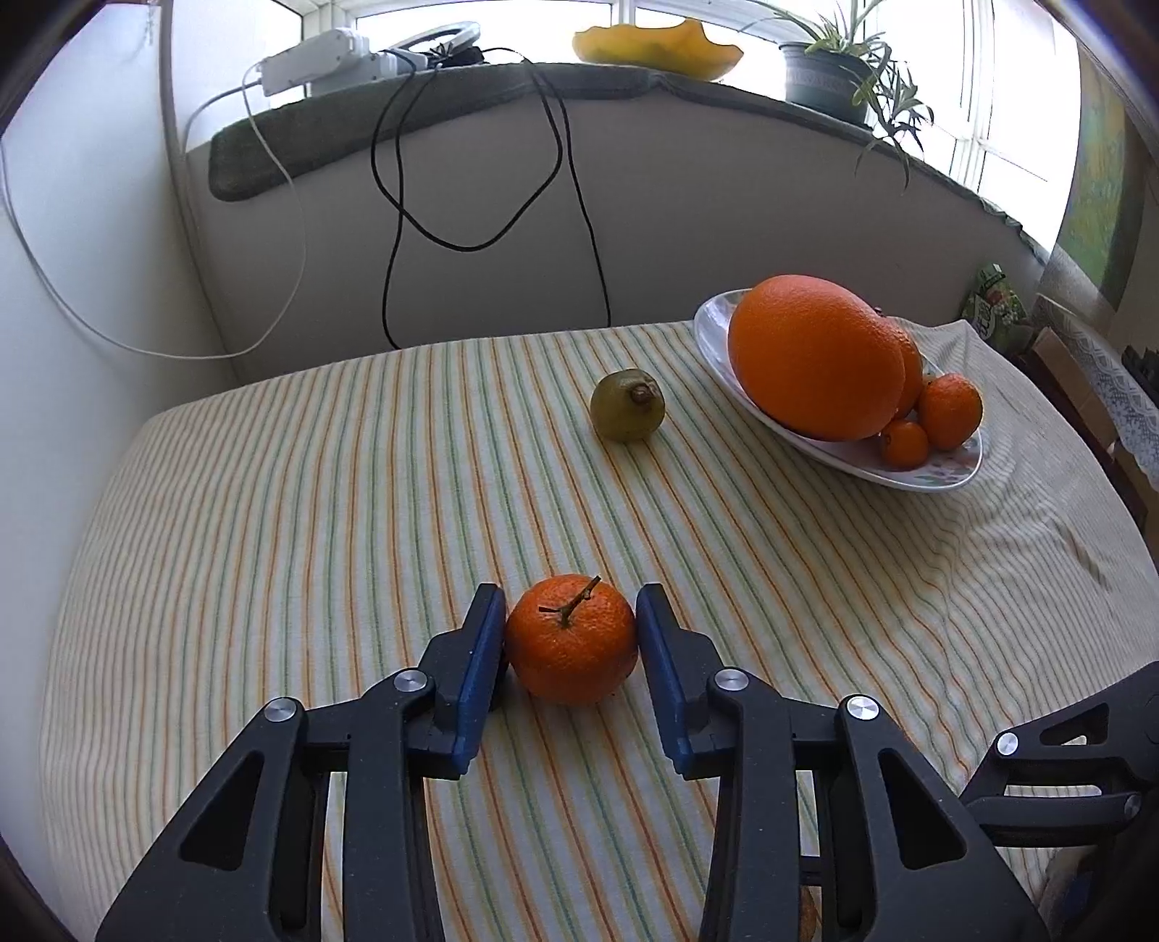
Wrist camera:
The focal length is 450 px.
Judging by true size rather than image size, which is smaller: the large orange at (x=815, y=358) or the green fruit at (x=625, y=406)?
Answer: The green fruit.
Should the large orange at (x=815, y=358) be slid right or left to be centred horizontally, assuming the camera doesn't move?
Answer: Left.
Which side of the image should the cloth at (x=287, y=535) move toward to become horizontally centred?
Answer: Right.
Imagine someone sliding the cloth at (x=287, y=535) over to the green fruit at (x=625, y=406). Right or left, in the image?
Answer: Right.
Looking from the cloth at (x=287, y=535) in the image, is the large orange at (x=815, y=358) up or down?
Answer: Up.
